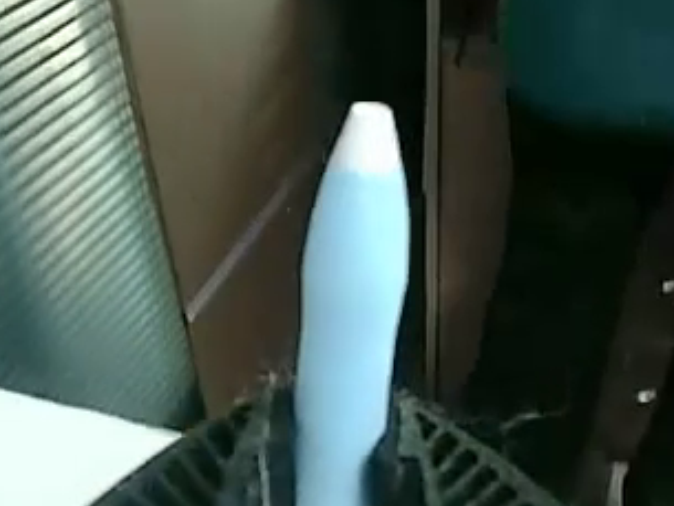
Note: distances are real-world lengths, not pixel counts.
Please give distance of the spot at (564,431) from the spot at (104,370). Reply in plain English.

approx 52.4 centimetres

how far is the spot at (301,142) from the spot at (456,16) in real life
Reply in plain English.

~39.6 centimetres

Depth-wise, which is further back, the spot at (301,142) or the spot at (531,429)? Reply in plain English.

The spot at (301,142) is farther.

